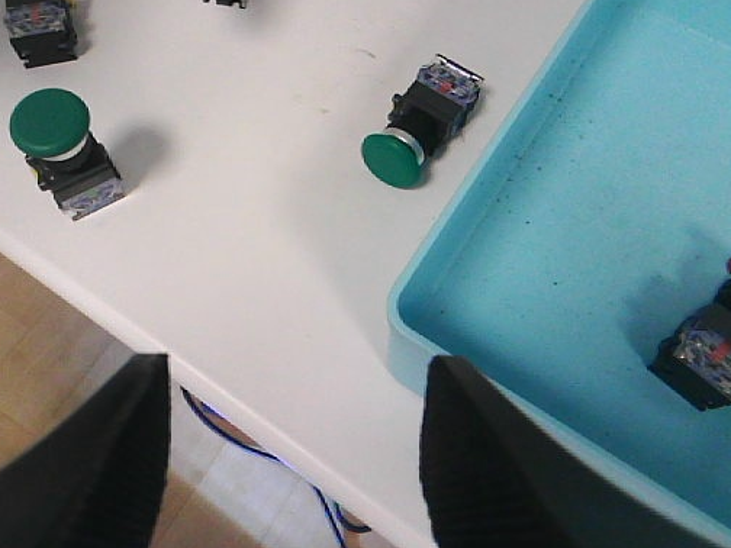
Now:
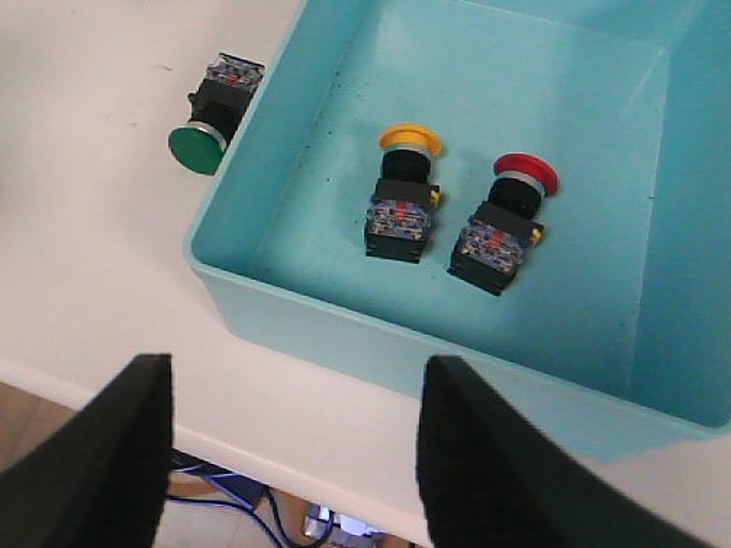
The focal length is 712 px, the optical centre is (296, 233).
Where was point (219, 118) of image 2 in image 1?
[422, 127]
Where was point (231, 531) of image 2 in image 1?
[287, 491]
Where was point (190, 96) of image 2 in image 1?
[395, 97]
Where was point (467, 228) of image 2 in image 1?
[690, 330]
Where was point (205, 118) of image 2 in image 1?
[406, 125]
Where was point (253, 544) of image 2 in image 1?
[305, 509]
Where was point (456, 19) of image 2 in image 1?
[712, 64]
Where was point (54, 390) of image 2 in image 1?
[195, 385]
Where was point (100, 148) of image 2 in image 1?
[285, 130]
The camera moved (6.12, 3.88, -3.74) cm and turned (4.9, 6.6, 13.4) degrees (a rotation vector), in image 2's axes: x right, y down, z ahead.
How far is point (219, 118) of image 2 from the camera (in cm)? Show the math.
Same point in image 1: (422, 127)
Lens distortion: small
Without the rotation = (422, 127) rotated by (-4.9, -6.6, -13.4) degrees = (318, 173)
Parallax in x = 318 − 219 = 99 px
Pixels from centre = 318 − 296 = 22 px
Depth = (focal length × move right − pixels from centre × move ahead) ÷ parallax = (712 × 6.12 − 22 × (-3.74)) ÷ 99 = (4357.44 − (-82.28)) ÷ 99 = 4439.72 ÷ 99 = 44.8 cm
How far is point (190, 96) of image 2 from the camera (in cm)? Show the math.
Same point in image 1: (395, 97)
Lens distortion: small
Without the rotation = (395, 97) rotated by (-4.9, -6.6, -13.4) degrees = (286, 150)
Parallax in x = 286 − 190 = 96 px
Pixels from centre = 286 − 296 = -10 px
Depth = (focal length × move right − pixels from centre × move ahead) ÷ parallax = (712 × 6.12 − (-10) × (-3.74)) ÷ 96 = (4357.44 − 37.4) ÷ 96 = 4320.04 ÷ 96 = 45.0 cm
